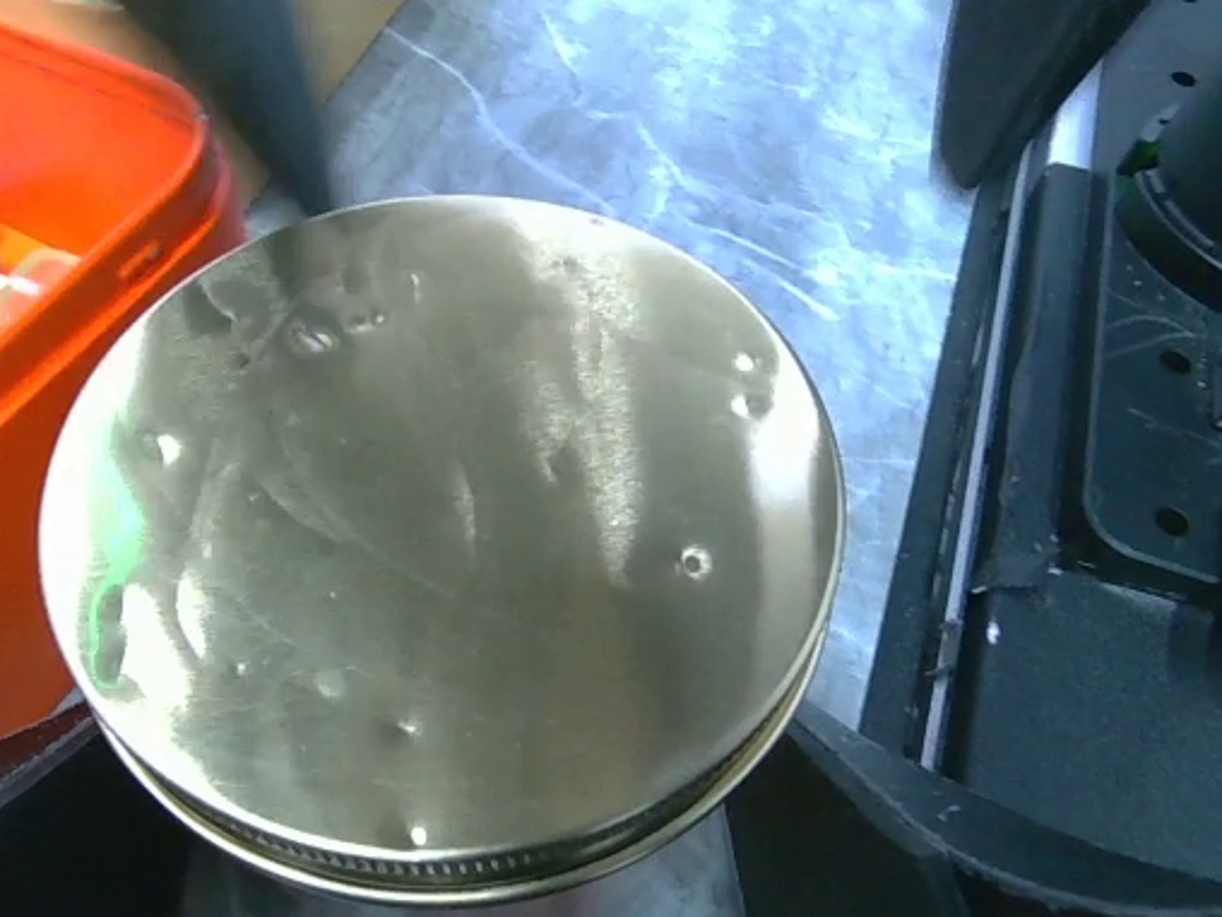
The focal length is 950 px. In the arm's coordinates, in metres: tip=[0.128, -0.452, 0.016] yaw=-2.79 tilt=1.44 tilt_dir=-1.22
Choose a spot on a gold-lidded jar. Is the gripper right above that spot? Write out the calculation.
Gold-lidded jar: pixel (443, 521)
Going straight down, the gripper lands at: (469, 681)
Gap right in the image ≈ -0.002 m
Gap up in the image ≈ -0.011 m (as if seen from straight overhead; perspective puts the point's pixel above the landing spot)
Image right, in the arm's axes = (cos(yaw), sin(yaw)) = (cos(-2.79), sin(-2.79)) = (-0.939, -0.344)
Image up, in the arm's axes = (-sin(yaw), cos(yaw)) = (0.344, -0.939)
Move = gap right × image right + gap up × image up = -0.002 × (-0.939, -0.344) + (-0.011) × (0.344, -0.939) = (-0.002, 0.011) m
Target = tip + move = (0.128, -0.452) + (-0.002, 0.011) = (0.126, -0.441) m
Distance to move = √((-0.002)² + 0.011²) = 0.011 m
Lined up (within 0.02 m)? 0.011 < 0.02, so yes
